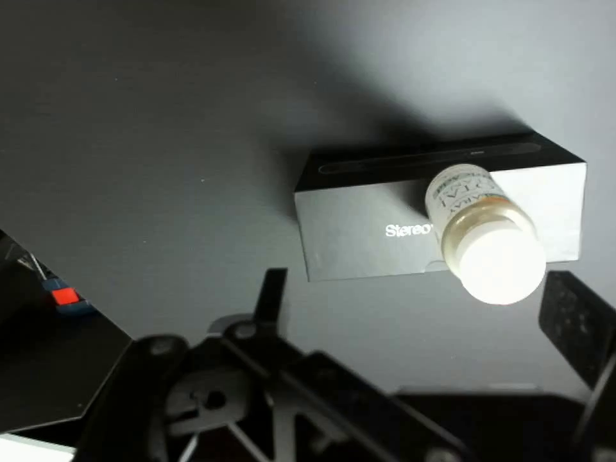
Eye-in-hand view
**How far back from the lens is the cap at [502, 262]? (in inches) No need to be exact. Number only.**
9

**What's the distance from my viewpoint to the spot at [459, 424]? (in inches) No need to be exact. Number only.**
3

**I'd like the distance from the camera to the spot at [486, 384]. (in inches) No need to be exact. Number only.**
20

